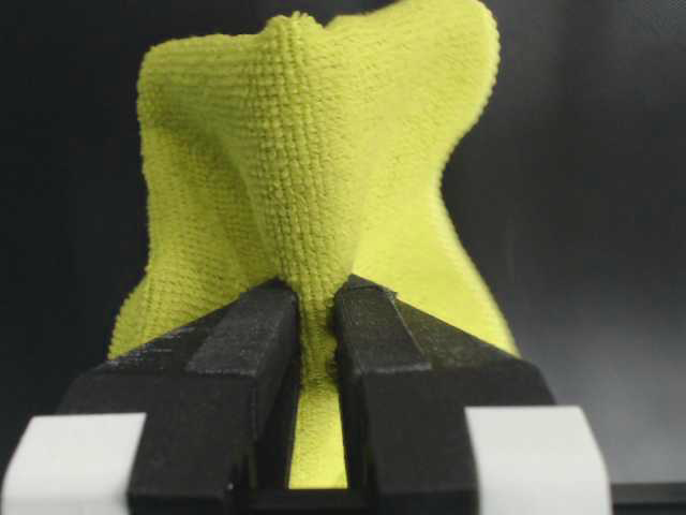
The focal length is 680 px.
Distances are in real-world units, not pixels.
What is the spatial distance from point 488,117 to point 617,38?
6.0 centimetres

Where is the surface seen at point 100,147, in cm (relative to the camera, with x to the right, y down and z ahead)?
(-9.6, -4.4, 28.4)

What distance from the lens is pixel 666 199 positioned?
0.285 meters

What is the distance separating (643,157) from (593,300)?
6.3 cm

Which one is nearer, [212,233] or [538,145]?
[212,233]

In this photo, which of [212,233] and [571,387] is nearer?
[212,233]

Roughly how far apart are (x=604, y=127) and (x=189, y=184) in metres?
0.192

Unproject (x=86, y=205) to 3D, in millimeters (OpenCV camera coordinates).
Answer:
(-104, -20, 291)

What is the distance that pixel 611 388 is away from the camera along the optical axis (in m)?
0.295

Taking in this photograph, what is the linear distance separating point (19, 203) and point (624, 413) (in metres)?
0.278

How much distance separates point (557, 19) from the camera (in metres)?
0.274

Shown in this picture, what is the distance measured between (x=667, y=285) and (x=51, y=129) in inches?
10.64

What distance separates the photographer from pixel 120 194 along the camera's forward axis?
0.287m

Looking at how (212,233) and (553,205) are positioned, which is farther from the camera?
(553,205)

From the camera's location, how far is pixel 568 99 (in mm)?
279

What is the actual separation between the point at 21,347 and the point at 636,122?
0.917 ft

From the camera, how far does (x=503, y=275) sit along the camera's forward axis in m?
0.289

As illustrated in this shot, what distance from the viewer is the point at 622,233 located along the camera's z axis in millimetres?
289

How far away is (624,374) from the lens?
0.294 meters

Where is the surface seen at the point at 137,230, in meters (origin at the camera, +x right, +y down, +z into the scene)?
(-0.081, -0.010, 0.287)

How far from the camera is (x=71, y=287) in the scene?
0.973ft
